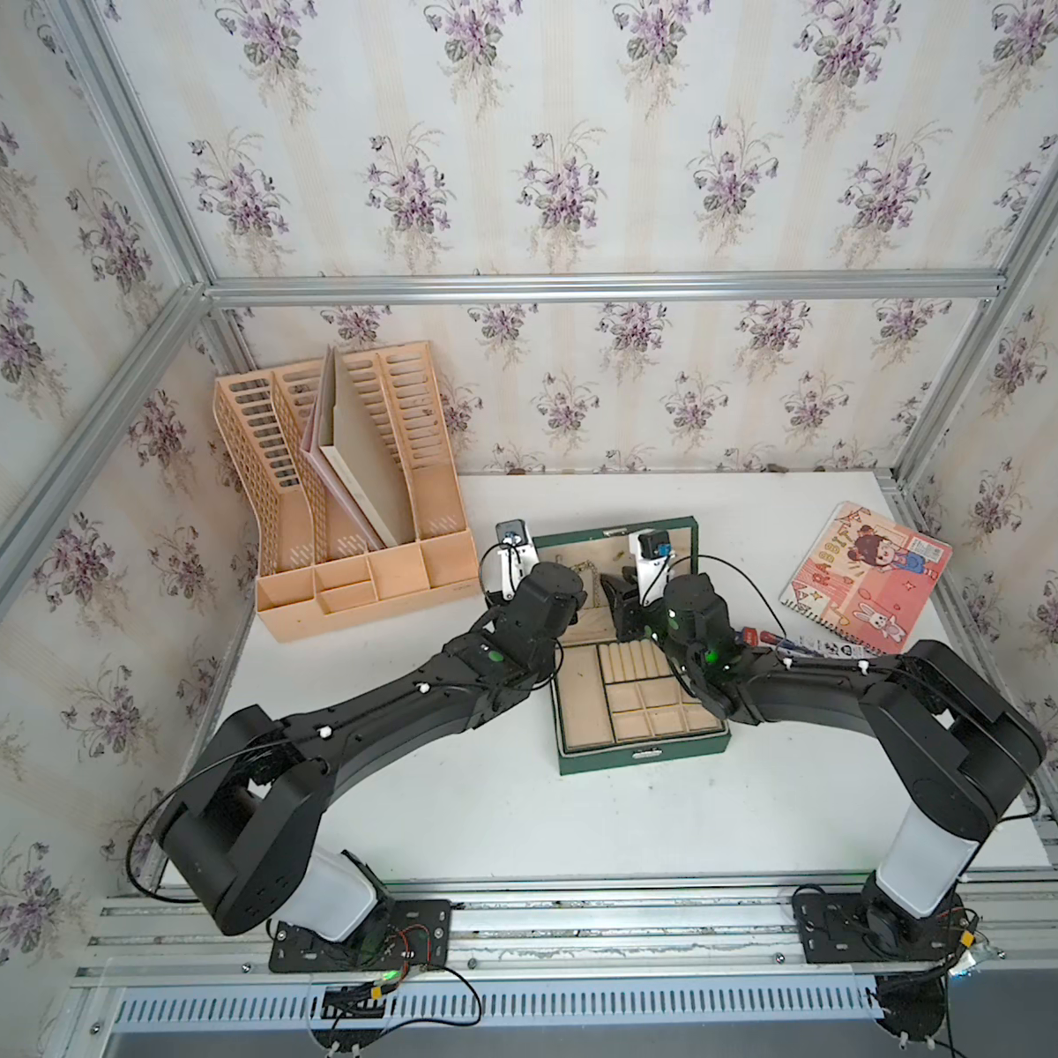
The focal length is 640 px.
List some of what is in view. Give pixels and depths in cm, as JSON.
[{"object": "beige folder in organizer", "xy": [352, 438], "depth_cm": 101.4}, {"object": "peach plastic file organizer", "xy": [339, 473], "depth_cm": 87.7}, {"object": "aluminium front rail", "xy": [676, 935], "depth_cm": 76.0}]
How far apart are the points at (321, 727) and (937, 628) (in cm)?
94.3
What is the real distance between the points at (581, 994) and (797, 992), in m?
0.240
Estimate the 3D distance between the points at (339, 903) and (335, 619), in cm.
46.7
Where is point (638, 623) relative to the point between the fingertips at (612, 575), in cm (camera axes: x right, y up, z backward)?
2.9, -5.6, 8.8
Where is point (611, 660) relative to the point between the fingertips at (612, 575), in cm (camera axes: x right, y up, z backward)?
0.0, -12.3, -1.7
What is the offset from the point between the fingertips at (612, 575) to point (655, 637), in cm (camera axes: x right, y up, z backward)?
4.7, -6.8, 11.6
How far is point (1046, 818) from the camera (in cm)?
85.8
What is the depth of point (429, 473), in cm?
121.3
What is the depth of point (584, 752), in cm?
82.8
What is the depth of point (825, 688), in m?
0.572
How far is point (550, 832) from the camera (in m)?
0.866
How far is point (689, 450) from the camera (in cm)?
123.8
